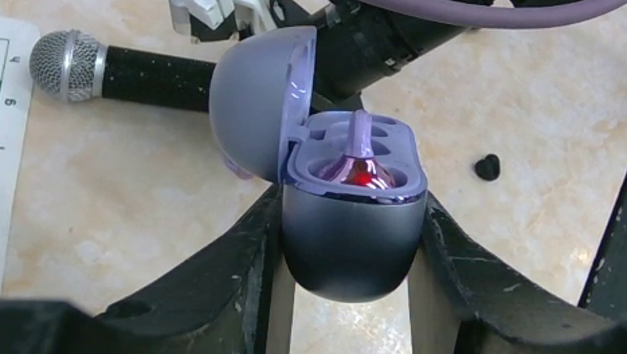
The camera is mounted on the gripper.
true distance pixel (x=279, y=12) to pixel (x=423, y=95) = 22.9 centimetres.
true distance pixel (x=494, y=121) to pixel (x=74, y=298) = 38.9 centimetres.
straight-line distance pixel (x=586, y=164) to pixel (x=179, y=98) = 39.4 centimetres.
